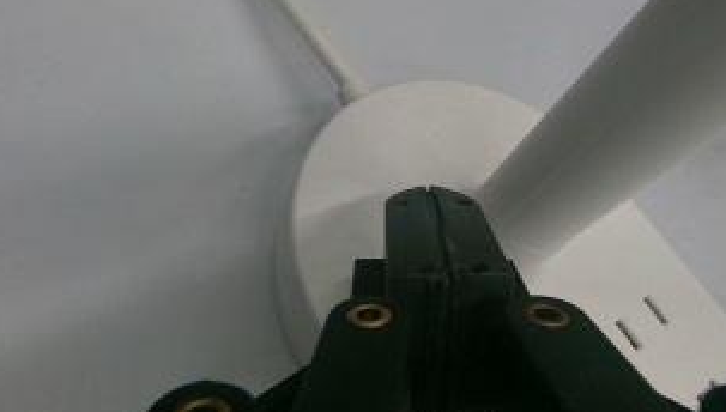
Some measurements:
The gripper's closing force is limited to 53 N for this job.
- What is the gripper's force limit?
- The gripper's force limit is 53 N.
- What's the camera depth reading for the stem at (684,56)? (in centimeters)
- ~6.7 cm.
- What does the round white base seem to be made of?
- It seems to be made of plastic.
- Compute the depth of pixel (99,329) in camera coordinates. (in centimeters)
- ~12.2 cm.
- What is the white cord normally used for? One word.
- Power
- Estimate the true distance between pixel (99,329) and the stem at (684,56). (in centimeters)
- ~12.7 cm.
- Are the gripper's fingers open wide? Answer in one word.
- No
